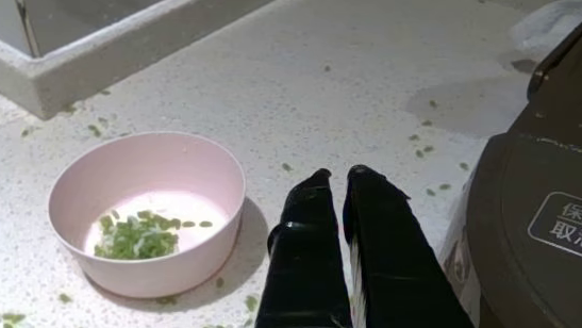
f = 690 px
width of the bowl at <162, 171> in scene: 116 millimeters
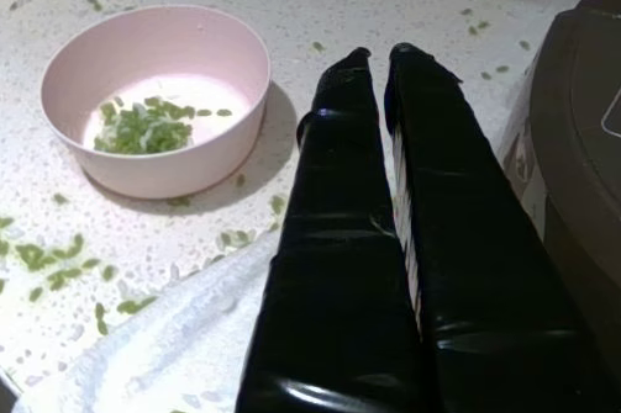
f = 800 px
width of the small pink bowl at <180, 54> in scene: 115 millimeters
